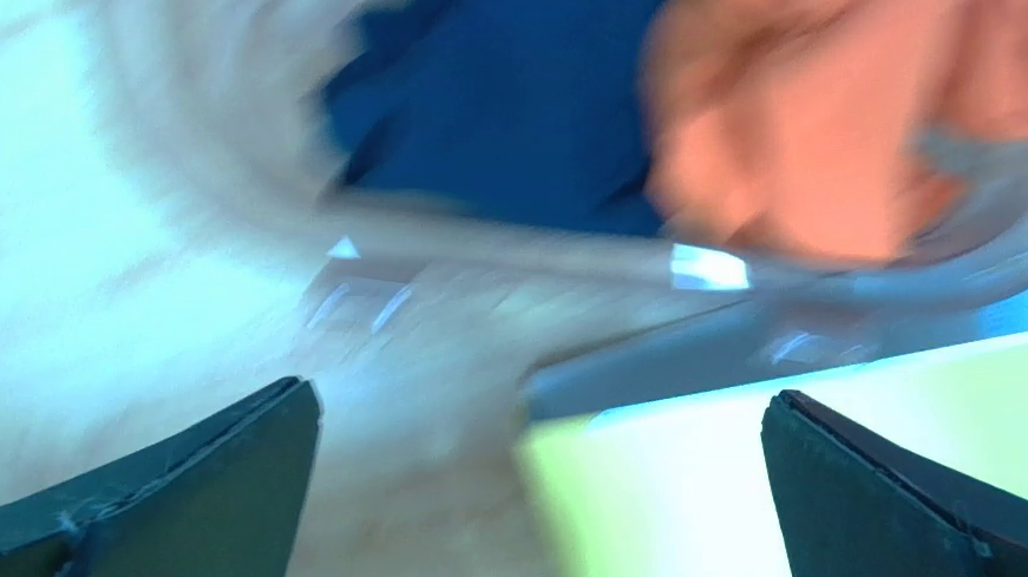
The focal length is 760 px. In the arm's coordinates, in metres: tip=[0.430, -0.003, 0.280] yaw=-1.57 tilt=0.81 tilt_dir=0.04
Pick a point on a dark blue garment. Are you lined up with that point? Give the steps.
Dark blue garment: pixel (484, 99)
Spot straight below the gripper: (567, 305)
Error right in the image ≈ -0.025 m
Error up in the image ≈ 0.082 m
Image right, in the arm's axes = (cos(yaw), sin(yaw)) = (cos(-1.57), sin(-1.57)) = (0.001, -1.000)
Image up, in the arm's axes = (-sin(yaw), cos(yaw)) = (1.000, 0.001)
Move = error right * image right + error up * image up = -0.025 * (0.001, -1.000) + 0.082 * (1.000, 0.001) = (0.082, 0.025) m
New position = tip + move = (0.430, -0.003) + (0.082, 0.025) = (0.512, 0.022) m
Distance to move = sqrt(0.082^2 + 0.025^2) = 0.086 m
Lined up (within 0.02 m)? 0.086 >= 0.02, so no
